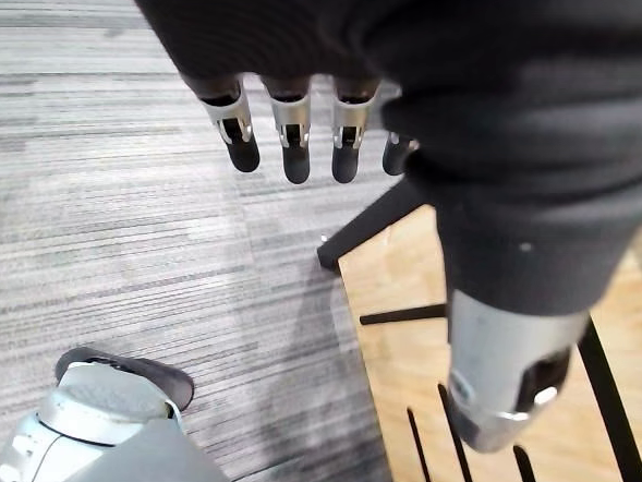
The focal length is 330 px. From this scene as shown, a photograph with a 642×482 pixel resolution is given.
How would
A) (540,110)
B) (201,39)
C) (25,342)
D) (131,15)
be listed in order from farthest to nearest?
(131,15), (25,342), (201,39), (540,110)

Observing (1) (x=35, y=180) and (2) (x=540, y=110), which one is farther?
(1) (x=35, y=180)

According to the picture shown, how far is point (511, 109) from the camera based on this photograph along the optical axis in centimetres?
5.2

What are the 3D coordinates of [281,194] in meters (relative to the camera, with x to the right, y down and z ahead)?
(-0.077, -0.092, 0.661)

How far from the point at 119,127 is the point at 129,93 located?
0.075m

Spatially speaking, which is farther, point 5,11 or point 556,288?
point 5,11

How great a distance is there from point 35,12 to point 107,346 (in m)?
0.639

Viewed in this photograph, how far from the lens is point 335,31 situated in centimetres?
6.3

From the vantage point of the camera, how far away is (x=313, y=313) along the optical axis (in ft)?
2.028

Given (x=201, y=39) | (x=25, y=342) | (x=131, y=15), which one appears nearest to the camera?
(x=201, y=39)

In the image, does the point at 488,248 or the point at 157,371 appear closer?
the point at 488,248

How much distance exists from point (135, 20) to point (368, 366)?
820 millimetres

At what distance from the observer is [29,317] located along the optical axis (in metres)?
0.499

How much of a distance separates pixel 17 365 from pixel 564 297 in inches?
25.91

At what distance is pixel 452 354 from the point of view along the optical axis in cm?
8.9

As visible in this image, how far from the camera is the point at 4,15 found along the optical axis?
0.625 metres

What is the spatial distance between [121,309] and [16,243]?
7.28 inches

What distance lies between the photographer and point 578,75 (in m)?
0.047

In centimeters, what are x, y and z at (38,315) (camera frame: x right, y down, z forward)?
(-42.3, 11.3, 50.3)

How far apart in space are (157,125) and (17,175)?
23.1 centimetres

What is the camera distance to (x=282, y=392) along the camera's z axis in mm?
568

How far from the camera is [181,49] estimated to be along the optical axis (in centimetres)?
8.4

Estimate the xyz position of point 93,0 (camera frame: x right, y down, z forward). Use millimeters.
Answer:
(-449, -473, 679)
